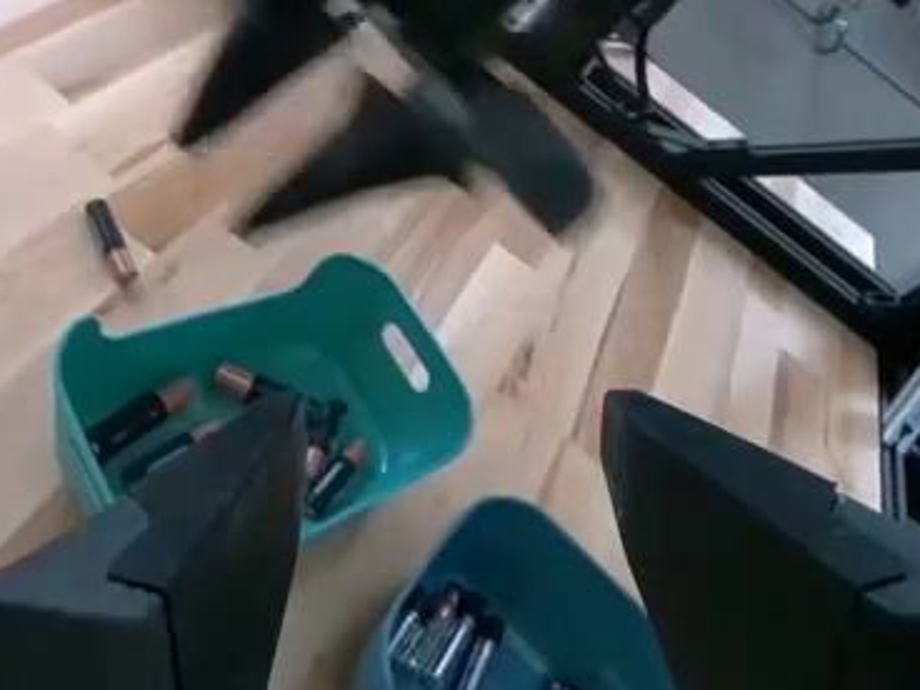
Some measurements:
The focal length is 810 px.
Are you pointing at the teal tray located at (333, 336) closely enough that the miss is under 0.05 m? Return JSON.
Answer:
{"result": false}
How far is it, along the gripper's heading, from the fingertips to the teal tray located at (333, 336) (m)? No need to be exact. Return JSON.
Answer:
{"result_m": 0.25}
